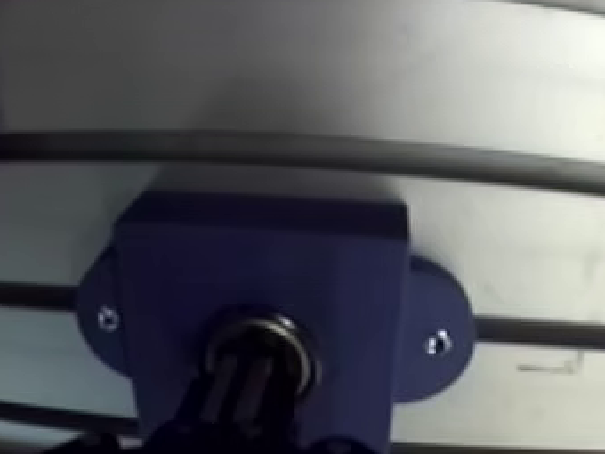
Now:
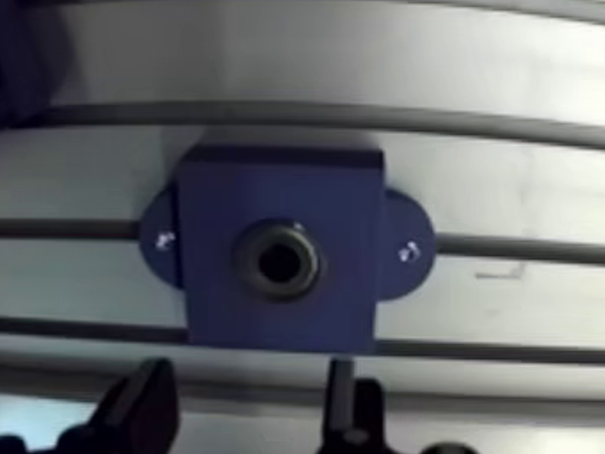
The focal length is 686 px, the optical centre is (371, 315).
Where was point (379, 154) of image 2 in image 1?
[401, 208]
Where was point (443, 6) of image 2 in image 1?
[494, 1]
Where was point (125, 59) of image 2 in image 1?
[51, 72]
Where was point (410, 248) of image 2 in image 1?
[439, 337]
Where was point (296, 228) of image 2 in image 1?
[280, 322]
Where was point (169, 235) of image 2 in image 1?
[113, 313]
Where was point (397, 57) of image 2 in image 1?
[427, 73]
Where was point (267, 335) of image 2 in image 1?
hidden
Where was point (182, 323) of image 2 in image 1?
[132, 414]
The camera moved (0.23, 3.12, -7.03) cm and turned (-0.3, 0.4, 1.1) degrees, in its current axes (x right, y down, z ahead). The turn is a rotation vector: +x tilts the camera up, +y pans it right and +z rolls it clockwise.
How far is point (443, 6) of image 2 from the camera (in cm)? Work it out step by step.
In image 1: (494, 1)
Lens distortion: too large to triangulate
Depth: about 22.8 cm
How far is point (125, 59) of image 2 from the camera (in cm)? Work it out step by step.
In image 1: (51, 72)
Lens distortion: too large to triangulate
Depth: about 23.7 cm
